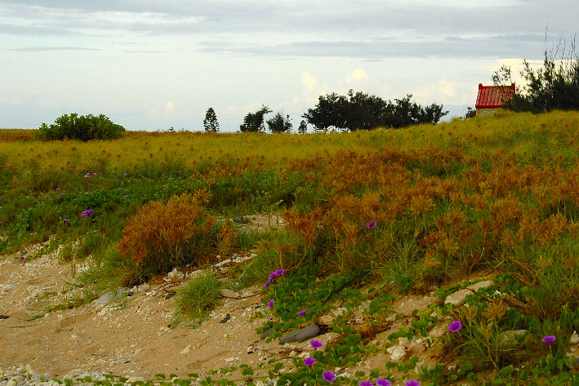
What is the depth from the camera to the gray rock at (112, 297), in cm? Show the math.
Edge pixels: (96, 303), (128, 289)
Real size across the view ≈ 31.0 cm
Apparent size = sqrt((128 - 96)^2 + (303 - 289)^2) = 35 px
Focal length ≈ 600 px
Depth = focal length * real size / apparent size = 600 * 31.0 / 35 = 531.4 cm
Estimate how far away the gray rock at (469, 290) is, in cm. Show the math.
Edge pixels: (445, 303), (491, 280)
Real size across the view ≈ 33.2 cm
Apparent size = sqrt((491 - 445)^2 + (303 - 280)^2) = 51 px
Depth = focal length * real size / apparent size = 600 * 33.2 / 51 = 390.6 cm
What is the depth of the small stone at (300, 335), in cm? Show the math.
Edge pixels: (279, 343), (321, 328)
Real size across the view ≈ 30.0 cm
Apparent size = sqrt((321 - 279)^2 + (343 - 328)^2) = 45 px
Depth = focal length * real size / apparent size = 600 * 30.0 / 45 = 400.0 cm
